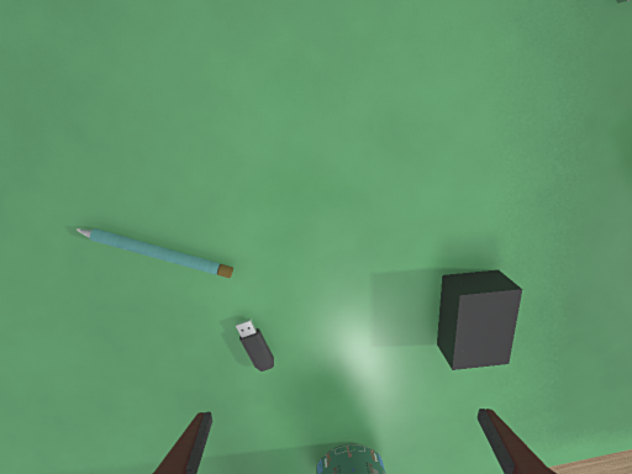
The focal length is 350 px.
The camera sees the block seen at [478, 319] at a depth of 0.25 m.
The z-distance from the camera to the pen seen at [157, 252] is 0.24 m.
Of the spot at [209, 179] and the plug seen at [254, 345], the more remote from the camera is the plug seen at [254, 345].
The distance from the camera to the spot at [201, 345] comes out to 0.28 m.
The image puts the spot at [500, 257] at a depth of 0.27 m.
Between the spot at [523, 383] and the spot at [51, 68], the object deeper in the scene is the spot at [523, 383].
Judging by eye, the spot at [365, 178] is 0.24 m from the camera.
